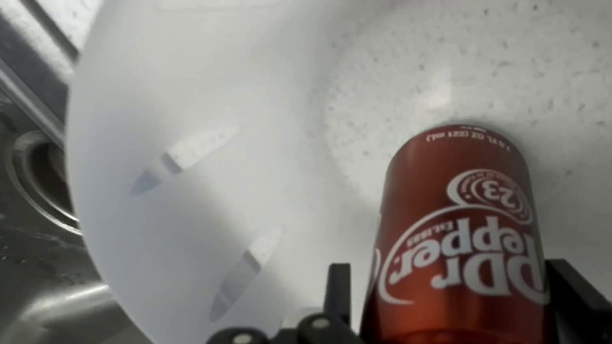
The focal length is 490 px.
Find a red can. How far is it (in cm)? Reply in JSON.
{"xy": [458, 291], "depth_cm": 13.1}
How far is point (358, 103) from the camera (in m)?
0.188
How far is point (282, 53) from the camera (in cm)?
17.3
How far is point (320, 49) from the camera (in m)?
0.173
